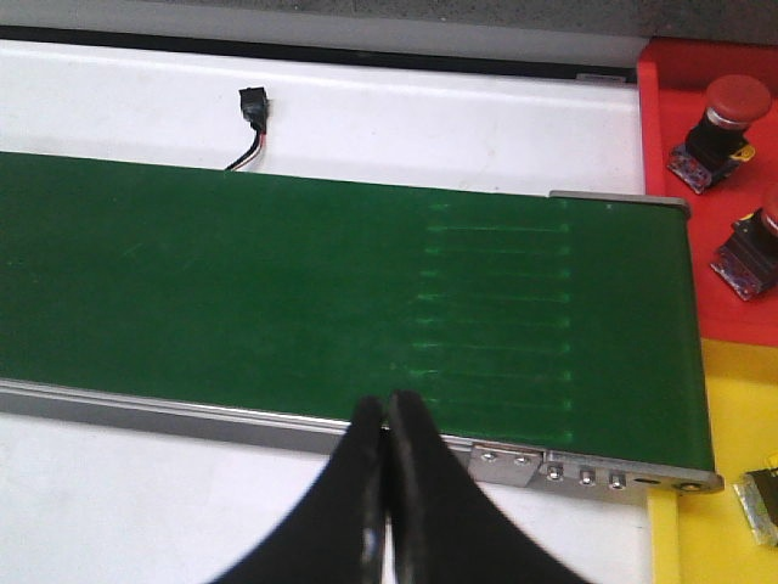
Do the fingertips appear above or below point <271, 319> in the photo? Below.
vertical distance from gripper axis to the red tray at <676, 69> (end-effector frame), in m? Up by 0.058 metres.
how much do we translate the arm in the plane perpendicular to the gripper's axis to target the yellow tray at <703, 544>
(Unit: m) Right by 0.163 metres and down by 0.171 metres.
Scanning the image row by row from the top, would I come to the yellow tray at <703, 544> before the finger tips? No.
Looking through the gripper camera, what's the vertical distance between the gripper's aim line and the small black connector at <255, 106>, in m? Up by 0.031 metres.
